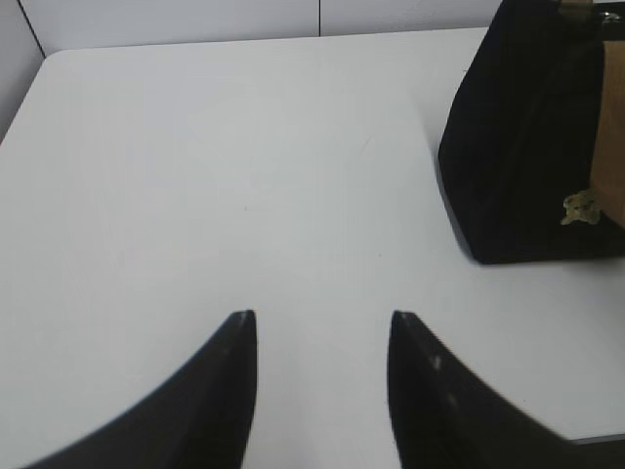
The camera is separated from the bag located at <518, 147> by 0.314 meters.
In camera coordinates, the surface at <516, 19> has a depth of 0.304 meters.
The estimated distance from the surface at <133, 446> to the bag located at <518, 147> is 0.304 meters.
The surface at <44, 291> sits 0.350 meters from the camera.
